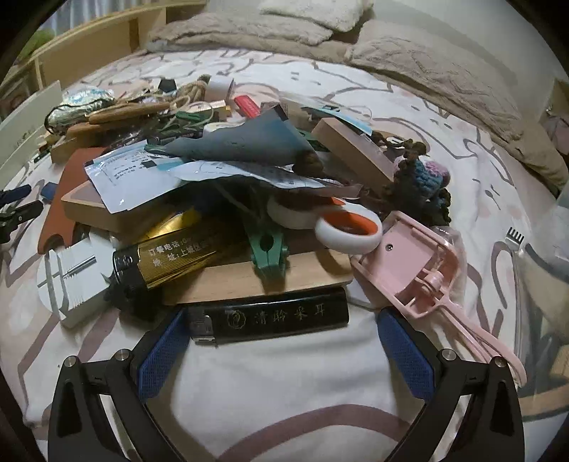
Depth reading at the gold tube near x=167, y=256? Answer in a sentence. The distance between the lens and the gold tube near x=167, y=256 is 9.1 centimeters.
which one closer to camera, point x=143, y=96 or the black lighter near x=270, y=320? Answer in a sentence. Of point x=143, y=96 and the black lighter near x=270, y=320, the camera is closer to the black lighter near x=270, y=320.
Between the bed near x=285, y=391 and point x=260, y=76, which is nearer the lens? Answer in a sentence. Of the two, point x=260, y=76 and the bed near x=285, y=391, the one nearest the camera is the bed near x=285, y=391.
Which of these two is further from the camera: point x=229, y=193, point x=330, y=417? Answer in a sentence. Comparing point x=330, y=417 and point x=229, y=193, the more distant object is point x=229, y=193.
Determine the distance from the black lighter near x=270, y=320 to the wooden board near x=249, y=281. Answer in a sentence. The real-world distance between the black lighter near x=270, y=320 and the wooden board near x=249, y=281 is approximately 2.0 centimeters.
